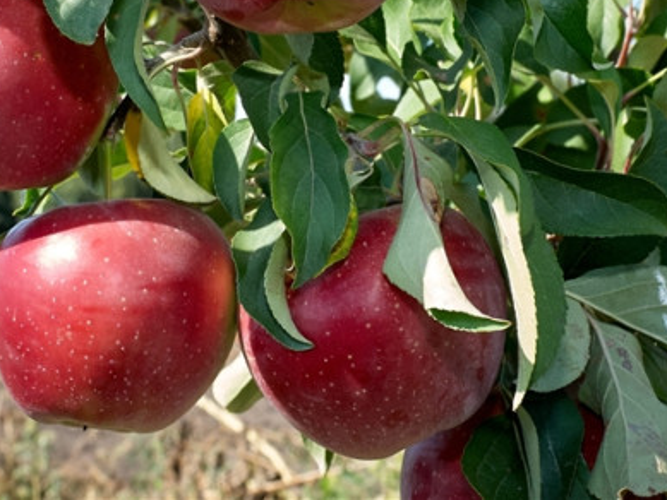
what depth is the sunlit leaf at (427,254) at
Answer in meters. The sunlit leaf at (427,254) sits about 0.525 m away.
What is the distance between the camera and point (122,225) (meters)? I'd estimate 0.575 m.
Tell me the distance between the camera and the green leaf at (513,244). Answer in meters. Somewhere near 0.523 m.
